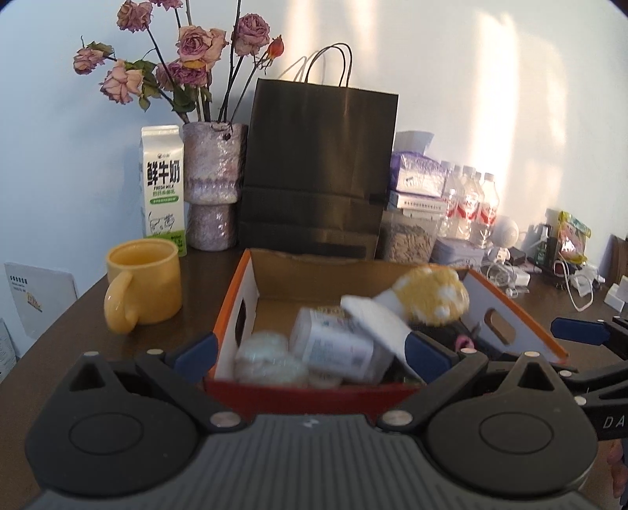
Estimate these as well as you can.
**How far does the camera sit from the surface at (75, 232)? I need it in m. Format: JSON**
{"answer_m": 0.613}

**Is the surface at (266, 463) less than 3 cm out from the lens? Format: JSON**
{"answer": false}

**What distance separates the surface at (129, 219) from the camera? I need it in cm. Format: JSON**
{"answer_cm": 61.4}

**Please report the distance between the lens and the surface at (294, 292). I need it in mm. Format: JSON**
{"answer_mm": 392}

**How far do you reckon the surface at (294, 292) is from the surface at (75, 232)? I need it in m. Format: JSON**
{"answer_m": 0.683}

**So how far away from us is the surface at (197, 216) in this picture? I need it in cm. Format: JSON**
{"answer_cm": 51.7}

